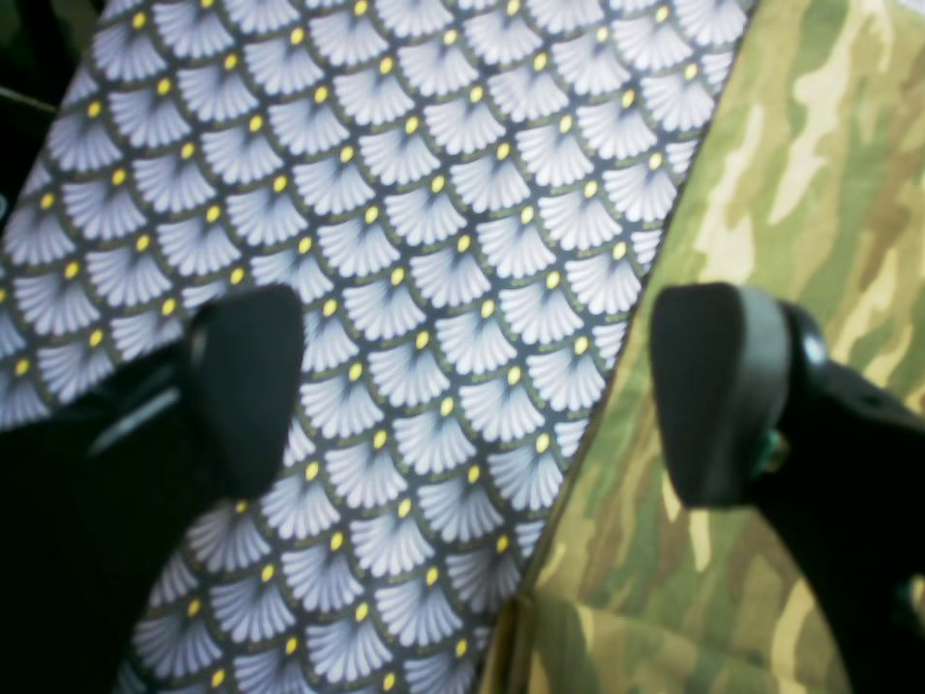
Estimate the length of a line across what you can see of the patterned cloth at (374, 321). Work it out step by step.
Actual span ≈ 24.6 cm
Edge pixels: (26, 183), (597, 410)
Span in pixels = sqrt((597 - 26)^2 + (410 - 183)^2) = 614 px
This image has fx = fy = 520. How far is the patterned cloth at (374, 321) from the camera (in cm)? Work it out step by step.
Distance from the camera = focal length * actual span / span in pixels = 520 * 24.6 / 614 = 20.8 cm
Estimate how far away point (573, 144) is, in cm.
20.7
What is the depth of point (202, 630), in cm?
19.1
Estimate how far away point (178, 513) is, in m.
0.075
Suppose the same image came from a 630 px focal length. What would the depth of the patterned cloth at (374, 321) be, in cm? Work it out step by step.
Distance from the camera = focal length * actual span / span in pixels = 630 * 24.6 / 614 = 25.2 cm
